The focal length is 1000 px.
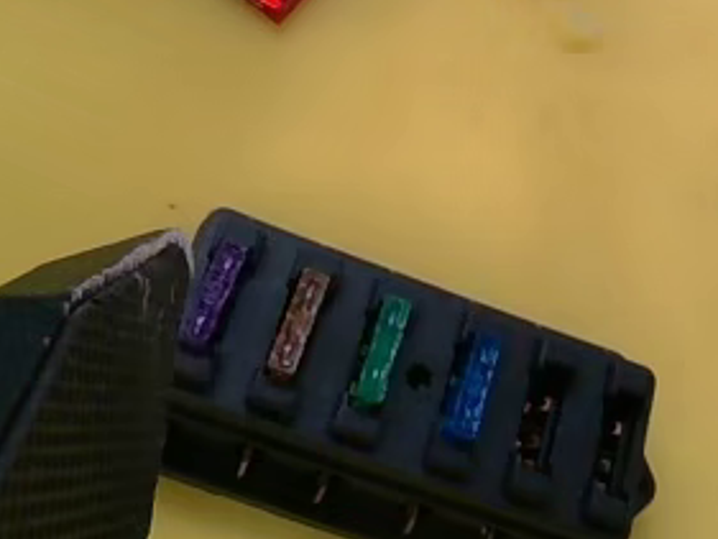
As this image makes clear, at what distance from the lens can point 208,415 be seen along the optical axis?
0.176 metres

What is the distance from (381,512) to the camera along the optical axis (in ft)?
0.621

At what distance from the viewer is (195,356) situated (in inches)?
6.94

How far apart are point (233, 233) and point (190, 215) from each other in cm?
2.4

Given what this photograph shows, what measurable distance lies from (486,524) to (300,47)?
0.363 ft

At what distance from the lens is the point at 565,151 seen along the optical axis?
0.760 ft

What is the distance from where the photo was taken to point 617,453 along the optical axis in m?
0.188

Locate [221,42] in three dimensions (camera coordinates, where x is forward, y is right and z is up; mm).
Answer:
(219, -30, 50)

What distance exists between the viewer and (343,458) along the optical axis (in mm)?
178

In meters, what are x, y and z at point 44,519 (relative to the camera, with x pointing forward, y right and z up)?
(0.070, -0.021, -0.017)

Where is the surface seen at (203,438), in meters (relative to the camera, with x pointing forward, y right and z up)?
(0.185, -0.028, -0.030)

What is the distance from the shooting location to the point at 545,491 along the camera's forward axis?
0.588ft

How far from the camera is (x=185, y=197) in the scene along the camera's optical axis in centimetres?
20.8

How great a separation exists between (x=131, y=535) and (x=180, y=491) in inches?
4.01

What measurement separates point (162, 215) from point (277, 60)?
4.4cm

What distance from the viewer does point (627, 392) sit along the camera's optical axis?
0.190 m
